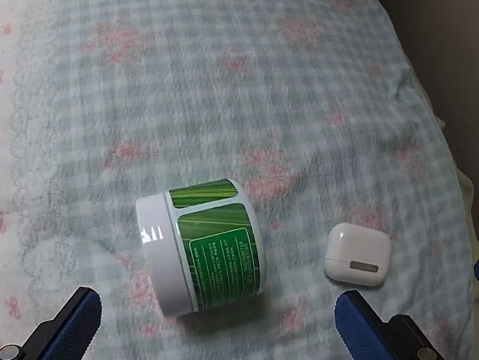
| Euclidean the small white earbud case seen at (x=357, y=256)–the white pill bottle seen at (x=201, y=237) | 12.5 cm |
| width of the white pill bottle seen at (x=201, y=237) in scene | 5.4 cm |
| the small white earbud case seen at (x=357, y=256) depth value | 19.4 cm |
